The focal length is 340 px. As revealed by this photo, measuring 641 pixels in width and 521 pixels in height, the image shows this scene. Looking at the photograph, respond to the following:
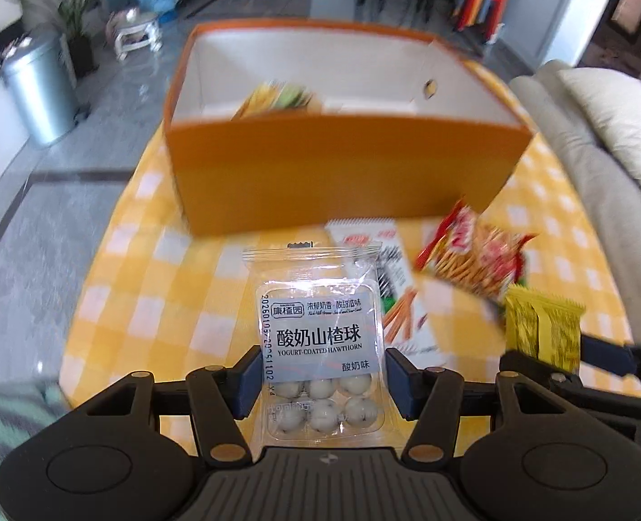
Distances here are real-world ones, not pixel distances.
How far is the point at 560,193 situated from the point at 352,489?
483 millimetres

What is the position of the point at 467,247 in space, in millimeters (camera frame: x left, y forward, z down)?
(-117, 252, -11)

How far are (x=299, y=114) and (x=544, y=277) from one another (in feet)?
0.911

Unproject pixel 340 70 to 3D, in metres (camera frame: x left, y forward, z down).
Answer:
(-0.023, 0.364, -0.231)

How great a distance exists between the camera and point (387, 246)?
27.2 centimetres

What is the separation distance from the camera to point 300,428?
0.431ft

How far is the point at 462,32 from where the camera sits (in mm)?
2113

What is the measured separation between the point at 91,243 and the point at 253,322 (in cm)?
69.6

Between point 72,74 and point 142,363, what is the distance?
166.9 cm

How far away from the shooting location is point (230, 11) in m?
1.802

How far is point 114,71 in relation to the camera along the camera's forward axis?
3.974 feet

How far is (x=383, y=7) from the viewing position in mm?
2200

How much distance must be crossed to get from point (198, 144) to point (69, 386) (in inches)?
7.74

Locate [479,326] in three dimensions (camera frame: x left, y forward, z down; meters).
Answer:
(-0.130, 0.251, 0.053)

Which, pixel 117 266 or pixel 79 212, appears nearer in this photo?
pixel 117 266

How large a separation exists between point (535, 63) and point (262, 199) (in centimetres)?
246.5

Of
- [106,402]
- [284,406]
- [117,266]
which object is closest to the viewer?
[106,402]

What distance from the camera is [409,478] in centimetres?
5.1

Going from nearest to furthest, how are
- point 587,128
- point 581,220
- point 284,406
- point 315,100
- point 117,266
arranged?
point 284,406
point 117,266
point 315,100
point 581,220
point 587,128

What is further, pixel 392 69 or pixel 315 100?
pixel 392 69

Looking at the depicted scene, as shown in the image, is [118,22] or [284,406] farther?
[118,22]

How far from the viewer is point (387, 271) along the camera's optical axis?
258mm

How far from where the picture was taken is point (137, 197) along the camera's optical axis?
282 millimetres
